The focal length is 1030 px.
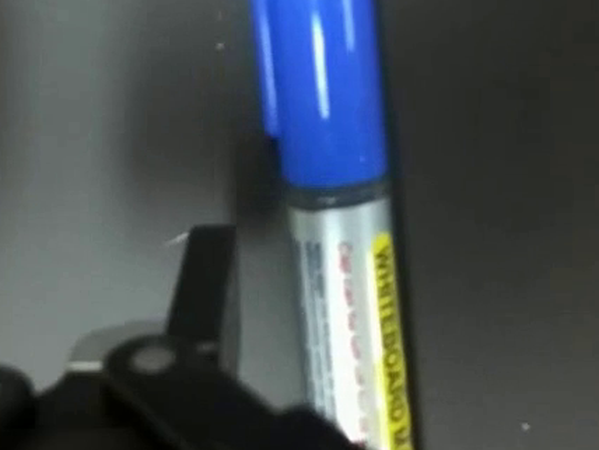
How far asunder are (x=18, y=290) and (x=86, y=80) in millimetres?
42

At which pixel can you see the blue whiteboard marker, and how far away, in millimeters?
(344,206), 167 millimeters

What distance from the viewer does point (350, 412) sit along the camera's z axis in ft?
0.583

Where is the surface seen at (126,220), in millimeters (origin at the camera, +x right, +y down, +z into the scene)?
(-31, -1, 185)

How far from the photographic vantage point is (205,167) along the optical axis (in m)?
0.182

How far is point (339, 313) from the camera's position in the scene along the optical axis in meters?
0.173

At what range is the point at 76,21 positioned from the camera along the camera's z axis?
174 millimetres

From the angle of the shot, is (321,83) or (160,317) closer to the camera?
(321,83)

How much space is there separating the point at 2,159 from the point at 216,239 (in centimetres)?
5.3

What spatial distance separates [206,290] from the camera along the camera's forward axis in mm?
136

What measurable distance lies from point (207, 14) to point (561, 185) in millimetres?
69

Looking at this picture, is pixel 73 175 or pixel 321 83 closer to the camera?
pixel 321 83

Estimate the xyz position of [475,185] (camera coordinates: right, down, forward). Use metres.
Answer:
(0.031, -0.007, 0.181)

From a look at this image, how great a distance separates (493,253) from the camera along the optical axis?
0.607ft

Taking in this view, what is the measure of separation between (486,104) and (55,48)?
75 mm

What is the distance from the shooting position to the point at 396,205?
0.183m

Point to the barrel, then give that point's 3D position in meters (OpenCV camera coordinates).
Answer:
(357, 328), at (0.010, 0.017, 0.173)

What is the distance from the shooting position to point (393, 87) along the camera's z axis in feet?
0.578
